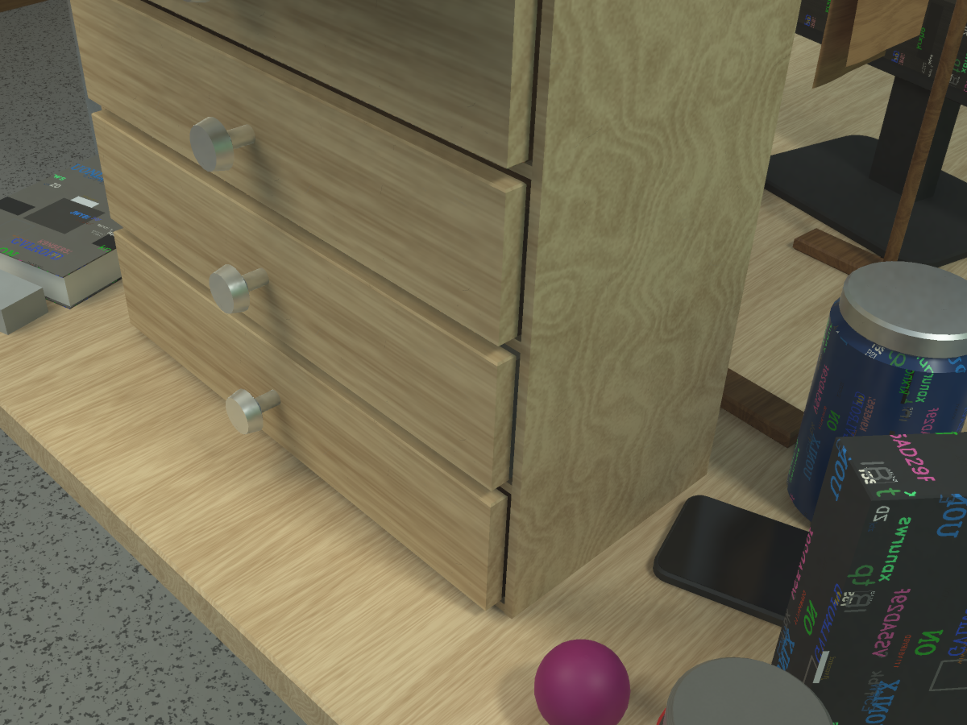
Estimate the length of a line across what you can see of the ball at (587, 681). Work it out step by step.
True size: about 4.4 cm
Edge pixels: (534, 681), (628, 681)
Size in the image = 628 - 534 = 94 px
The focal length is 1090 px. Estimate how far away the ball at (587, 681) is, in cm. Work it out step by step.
Distance from the camera = focal length * true size / size in the image = 1090 * 4.4 / 94 = 51.0 cm
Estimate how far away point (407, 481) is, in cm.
58.7
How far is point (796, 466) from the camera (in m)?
0.653
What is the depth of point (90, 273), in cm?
82.6
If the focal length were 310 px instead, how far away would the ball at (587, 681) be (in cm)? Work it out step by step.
Distance from the camera = focal length * true size / size in the image = 310 * 4.4 / 94 = 14.5 cm
